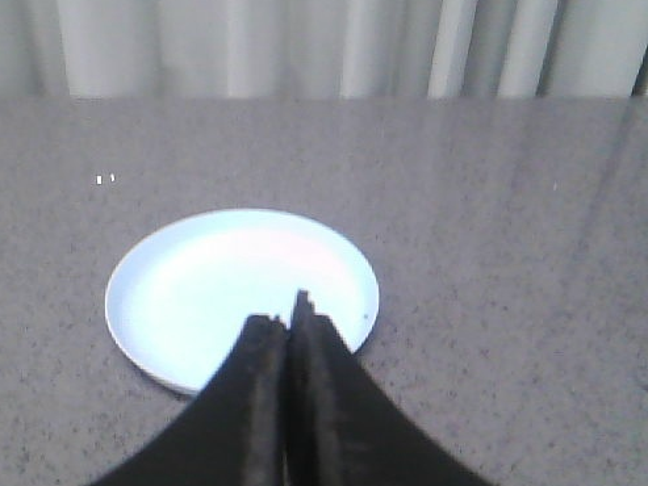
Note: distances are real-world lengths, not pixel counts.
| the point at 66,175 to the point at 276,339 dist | 0.523 m |
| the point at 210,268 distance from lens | 0.482 m |
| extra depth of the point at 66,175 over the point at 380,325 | 0.128 m |
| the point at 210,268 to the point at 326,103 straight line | 0.311 m |
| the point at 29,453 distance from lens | 0.353 m |
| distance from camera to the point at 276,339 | 0.109 m |
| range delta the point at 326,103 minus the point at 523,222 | 0.171 m |
